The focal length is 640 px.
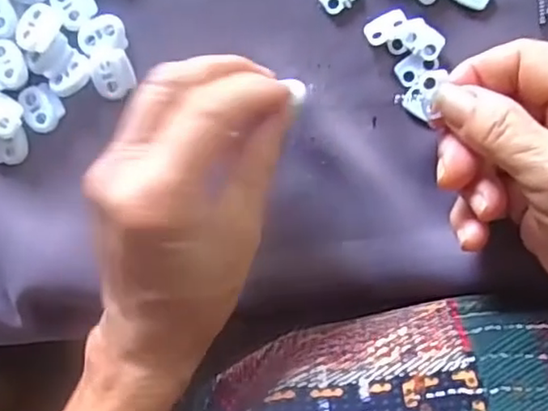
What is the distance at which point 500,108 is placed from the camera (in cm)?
23.5

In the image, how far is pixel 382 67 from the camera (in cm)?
29.2

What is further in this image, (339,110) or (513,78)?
(339,110)

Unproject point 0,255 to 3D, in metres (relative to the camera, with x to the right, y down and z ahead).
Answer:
(-0.131, 0.024, 0.314)

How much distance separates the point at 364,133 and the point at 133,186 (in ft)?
0.395

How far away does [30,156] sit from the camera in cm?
31.8

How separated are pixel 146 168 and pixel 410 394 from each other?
12.9 cm

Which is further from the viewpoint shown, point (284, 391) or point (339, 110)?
point (339, 110)

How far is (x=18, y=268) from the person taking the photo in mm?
310

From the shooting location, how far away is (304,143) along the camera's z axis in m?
0.296

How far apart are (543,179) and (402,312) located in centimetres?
9.3

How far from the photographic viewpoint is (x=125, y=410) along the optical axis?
250mm

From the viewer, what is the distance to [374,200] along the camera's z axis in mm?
295

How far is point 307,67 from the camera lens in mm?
296

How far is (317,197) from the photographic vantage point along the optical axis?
11.70 inches

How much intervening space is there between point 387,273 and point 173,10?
15.8 centimetres

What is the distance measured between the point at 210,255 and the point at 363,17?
0.431 ft

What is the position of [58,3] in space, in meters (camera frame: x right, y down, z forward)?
(-0.099, -0.093, 0.301)

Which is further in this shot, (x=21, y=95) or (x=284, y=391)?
(x=21, y=95)

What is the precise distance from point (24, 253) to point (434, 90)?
20.3 centimetres

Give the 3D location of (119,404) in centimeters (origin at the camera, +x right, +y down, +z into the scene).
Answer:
(-5.9, 7.7, 25.0)
